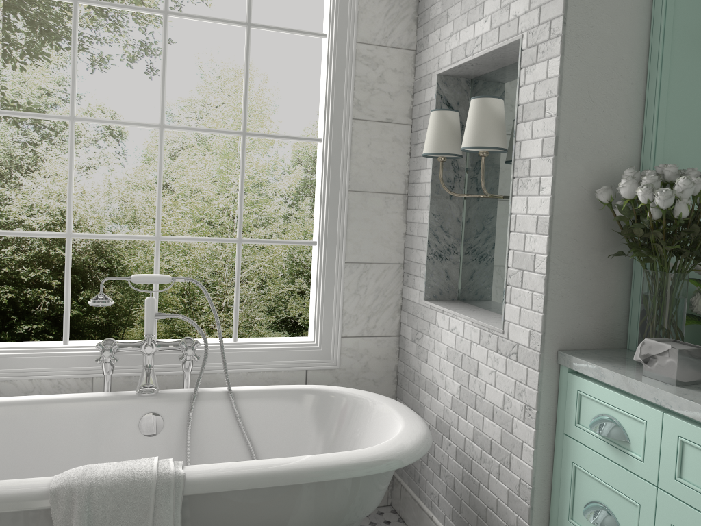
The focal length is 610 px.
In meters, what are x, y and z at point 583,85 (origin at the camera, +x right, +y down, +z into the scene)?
(0.79, -0.51, 2.06)

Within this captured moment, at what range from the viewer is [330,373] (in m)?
3.12

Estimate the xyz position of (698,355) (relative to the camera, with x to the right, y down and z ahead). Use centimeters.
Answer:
(100, 34, 174)

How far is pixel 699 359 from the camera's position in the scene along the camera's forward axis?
1739 millimetres

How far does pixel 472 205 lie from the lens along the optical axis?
290 centimetres

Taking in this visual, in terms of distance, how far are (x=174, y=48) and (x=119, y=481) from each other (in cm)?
679

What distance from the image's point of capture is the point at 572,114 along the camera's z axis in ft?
6.73

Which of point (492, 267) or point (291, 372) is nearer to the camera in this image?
point (492, 267)

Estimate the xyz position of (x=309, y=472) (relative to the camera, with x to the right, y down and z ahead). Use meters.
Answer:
(-0.13, 0.76, 1.95)

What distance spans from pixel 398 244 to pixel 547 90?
1306mm

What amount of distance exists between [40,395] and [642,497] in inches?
88.3

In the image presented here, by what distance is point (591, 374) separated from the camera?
193cm

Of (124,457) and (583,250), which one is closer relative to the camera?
(583,250)

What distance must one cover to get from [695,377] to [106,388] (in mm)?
2242

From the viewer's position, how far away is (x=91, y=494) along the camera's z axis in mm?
1710

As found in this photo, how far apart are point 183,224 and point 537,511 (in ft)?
21.0

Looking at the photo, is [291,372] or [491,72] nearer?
[491,72]

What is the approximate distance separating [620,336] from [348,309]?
4.49ft

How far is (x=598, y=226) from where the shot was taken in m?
2.11

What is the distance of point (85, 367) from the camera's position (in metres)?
2.75

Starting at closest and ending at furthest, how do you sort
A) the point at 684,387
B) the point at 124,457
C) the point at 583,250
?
the point at 684,387 → the point at 583,250 → the point at 124,457

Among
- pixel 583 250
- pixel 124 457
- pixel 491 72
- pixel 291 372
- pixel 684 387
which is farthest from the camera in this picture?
pixel 291 372

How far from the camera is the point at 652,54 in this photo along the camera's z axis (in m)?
2.11
